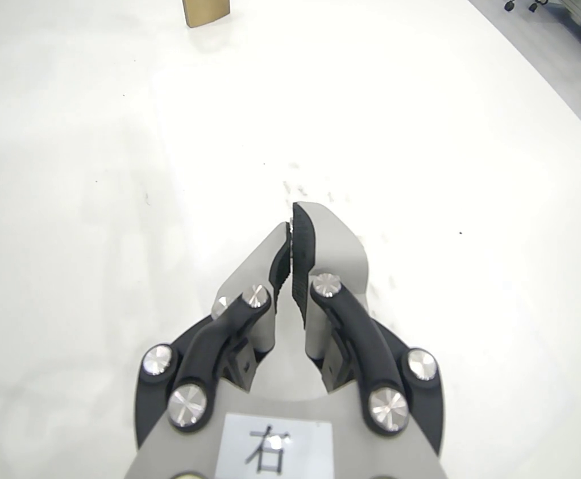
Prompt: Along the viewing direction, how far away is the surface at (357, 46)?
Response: About 248mm from the camera.

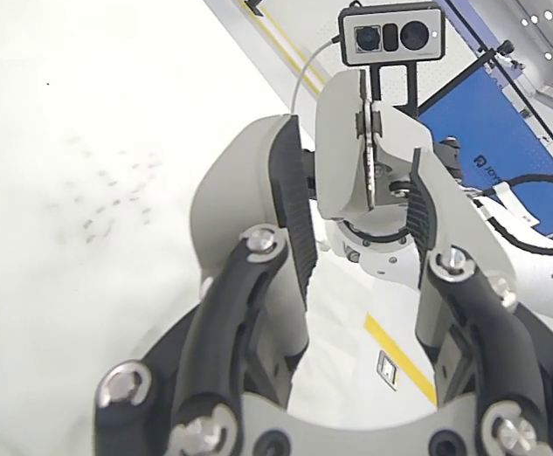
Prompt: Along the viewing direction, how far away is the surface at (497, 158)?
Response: About 2899mm from the camera.

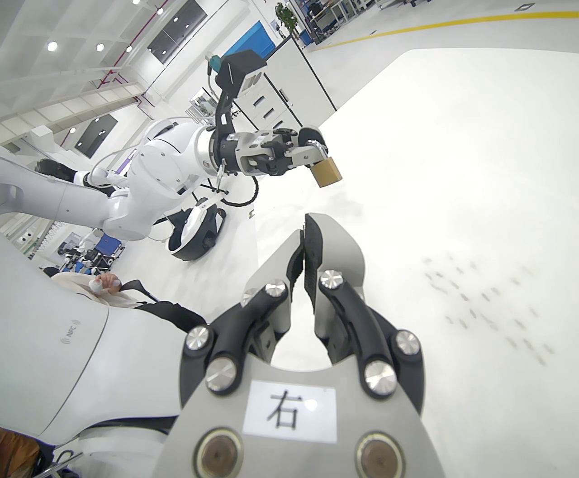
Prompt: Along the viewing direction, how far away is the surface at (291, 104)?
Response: About 2121mm from the camera.

